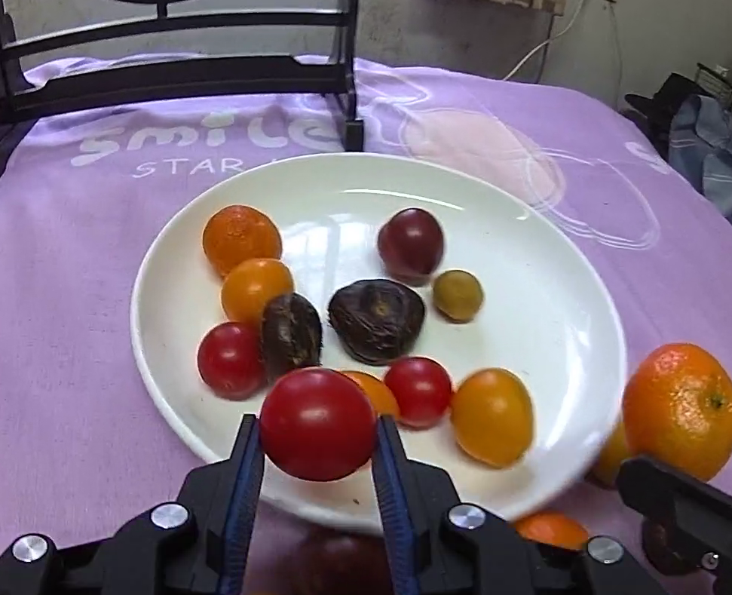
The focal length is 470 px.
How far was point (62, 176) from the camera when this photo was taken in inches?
12.00

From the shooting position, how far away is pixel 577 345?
0.782ft

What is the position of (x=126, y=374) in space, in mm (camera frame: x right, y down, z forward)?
(-115, 37, 200)

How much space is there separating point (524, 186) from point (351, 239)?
0.606 ft

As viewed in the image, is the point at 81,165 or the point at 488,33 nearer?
the point at 81,165

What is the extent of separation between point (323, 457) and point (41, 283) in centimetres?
22.6

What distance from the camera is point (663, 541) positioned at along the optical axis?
16.0cm

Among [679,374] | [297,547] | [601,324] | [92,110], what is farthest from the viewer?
[92,110]

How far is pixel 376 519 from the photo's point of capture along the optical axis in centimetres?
14.2

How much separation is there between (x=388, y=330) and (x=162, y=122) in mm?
315

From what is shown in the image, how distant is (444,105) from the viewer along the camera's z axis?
0.47m

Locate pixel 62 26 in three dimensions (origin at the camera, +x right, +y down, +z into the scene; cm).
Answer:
(-64.7, -61.7, 73.2)

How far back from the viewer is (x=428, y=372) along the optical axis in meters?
0.19

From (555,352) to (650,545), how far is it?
11.8 cm

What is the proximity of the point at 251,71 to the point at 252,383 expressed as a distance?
0.33m

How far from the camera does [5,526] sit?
133mm

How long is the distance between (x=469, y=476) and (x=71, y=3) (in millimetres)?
1113

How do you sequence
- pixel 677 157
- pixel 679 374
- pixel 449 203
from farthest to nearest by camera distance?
pixel 677 157 → pixel 449 203 → pixel 679 374

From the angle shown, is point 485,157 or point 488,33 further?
point 488,33

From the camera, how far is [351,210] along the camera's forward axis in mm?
302

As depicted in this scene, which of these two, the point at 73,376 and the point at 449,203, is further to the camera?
the point at 449,203

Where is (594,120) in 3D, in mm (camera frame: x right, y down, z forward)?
(305, -232, 528)

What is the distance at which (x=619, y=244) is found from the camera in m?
0.34
